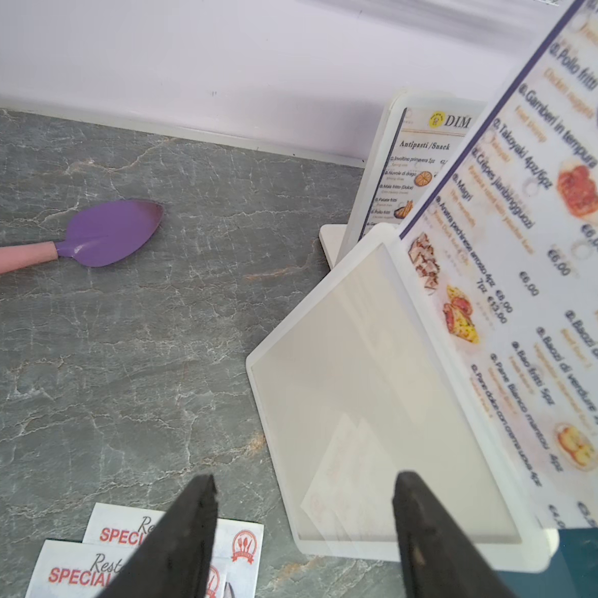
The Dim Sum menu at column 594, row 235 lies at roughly 128 millimeters from the camera.
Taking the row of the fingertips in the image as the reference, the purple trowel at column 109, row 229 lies above it.
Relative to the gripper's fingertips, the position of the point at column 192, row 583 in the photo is lower.
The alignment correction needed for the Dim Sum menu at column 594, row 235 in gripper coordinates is 110 millimeters right and 51 millimeters up.
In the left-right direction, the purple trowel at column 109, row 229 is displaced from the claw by 207 millimeters left.
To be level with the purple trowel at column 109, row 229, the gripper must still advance 306 millimeters.
